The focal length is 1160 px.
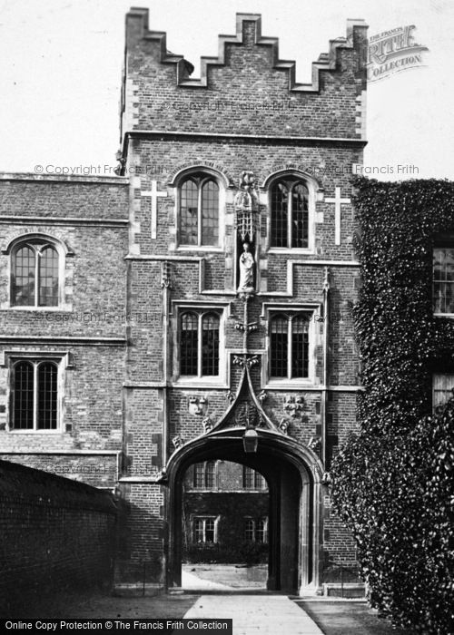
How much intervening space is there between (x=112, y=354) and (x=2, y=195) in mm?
4997

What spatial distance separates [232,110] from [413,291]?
22.0ft

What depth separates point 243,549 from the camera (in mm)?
55562

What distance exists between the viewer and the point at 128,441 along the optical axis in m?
29.5

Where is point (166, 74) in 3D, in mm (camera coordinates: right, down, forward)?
(-1586, -6382, 30578)

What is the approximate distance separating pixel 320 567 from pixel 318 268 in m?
7.67

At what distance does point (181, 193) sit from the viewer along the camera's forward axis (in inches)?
1197

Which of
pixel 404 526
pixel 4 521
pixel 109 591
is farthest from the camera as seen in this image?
pixel 109 591

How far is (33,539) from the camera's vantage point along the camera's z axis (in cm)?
1833

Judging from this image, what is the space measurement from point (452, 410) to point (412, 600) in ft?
12.2

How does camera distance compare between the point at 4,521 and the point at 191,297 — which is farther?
the point at 191,297

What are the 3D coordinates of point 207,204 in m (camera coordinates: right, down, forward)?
(-0.51, -2.96, 30.50)

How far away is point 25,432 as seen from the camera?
96.1 feet

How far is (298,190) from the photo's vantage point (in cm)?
3075

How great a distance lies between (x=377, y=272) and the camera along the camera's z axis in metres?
30.1

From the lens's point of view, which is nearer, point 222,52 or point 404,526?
point 404,526

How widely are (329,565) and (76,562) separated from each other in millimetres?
8636

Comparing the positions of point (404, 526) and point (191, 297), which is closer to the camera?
point (404, 526)

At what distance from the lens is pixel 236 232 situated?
30.1 meters

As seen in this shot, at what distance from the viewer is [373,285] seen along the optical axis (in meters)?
30.2

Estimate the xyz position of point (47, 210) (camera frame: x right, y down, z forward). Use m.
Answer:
(-4.63, -2.78, 30.06)

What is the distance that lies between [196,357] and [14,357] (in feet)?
15.2

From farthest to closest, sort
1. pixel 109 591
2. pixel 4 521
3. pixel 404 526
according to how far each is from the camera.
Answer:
pixel 109 591
pixel 404 526
pixel 4 521
